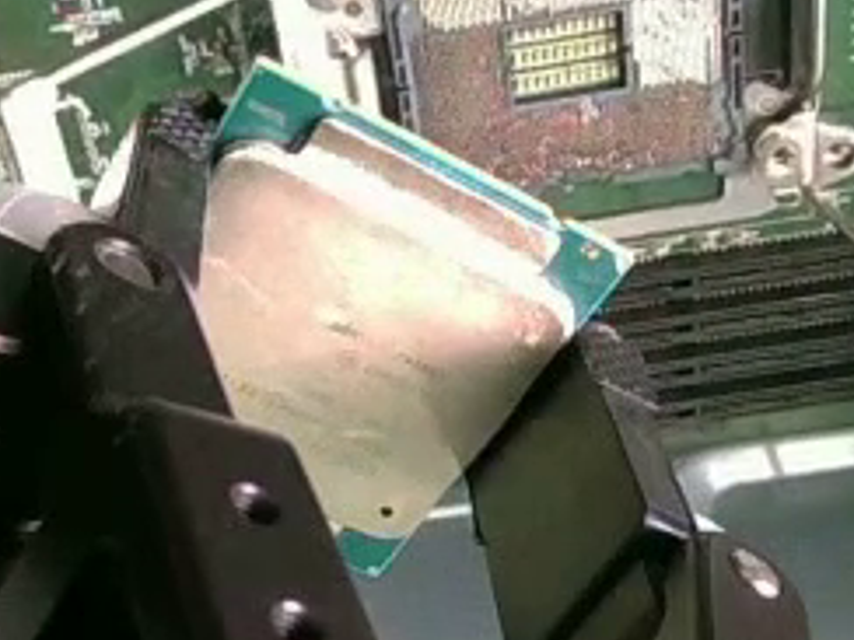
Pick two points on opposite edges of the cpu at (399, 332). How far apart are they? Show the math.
True span ≈ 4.1 cm
Opposite edges: (212, 179), (504, 419)
Apparent span = √((504 − 212)² + (419 − 179)²) = 378 px
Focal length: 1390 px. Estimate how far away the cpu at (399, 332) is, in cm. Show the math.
Distance = focal length × true span ÷ apparent span = 1390 × 4.1 ÷ 378 = 15.1 cm
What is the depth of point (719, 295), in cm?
26.4
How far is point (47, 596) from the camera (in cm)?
9.8
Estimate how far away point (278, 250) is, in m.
0.140
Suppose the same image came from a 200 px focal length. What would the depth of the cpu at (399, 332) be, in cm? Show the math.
Distance = focal length × true span ÷ apparent span = 200 × 4.1 ÷ 378 = 2.2 cm
